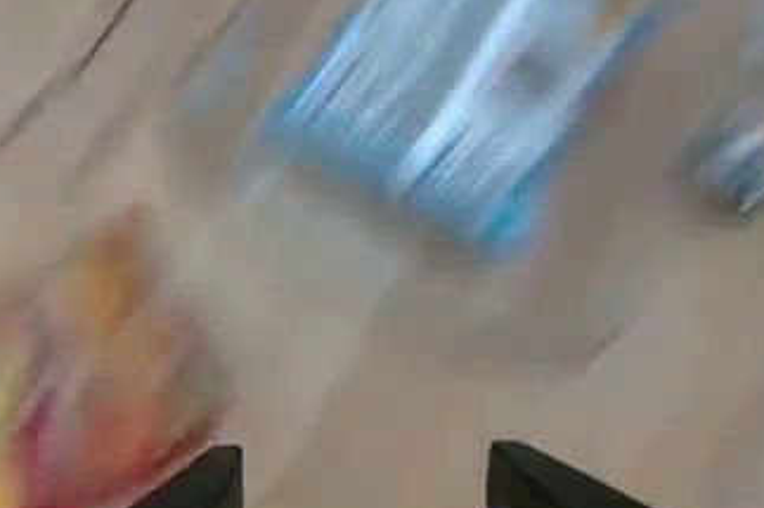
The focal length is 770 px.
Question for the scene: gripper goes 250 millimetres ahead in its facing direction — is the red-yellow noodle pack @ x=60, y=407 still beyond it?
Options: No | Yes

No

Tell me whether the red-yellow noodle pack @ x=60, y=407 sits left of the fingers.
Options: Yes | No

Yes

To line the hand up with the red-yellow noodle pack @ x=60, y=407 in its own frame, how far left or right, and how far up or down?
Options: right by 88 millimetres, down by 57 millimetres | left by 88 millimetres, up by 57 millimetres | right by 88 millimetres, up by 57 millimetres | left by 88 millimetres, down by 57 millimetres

left by 88 millimetres, down by 57 millimetres

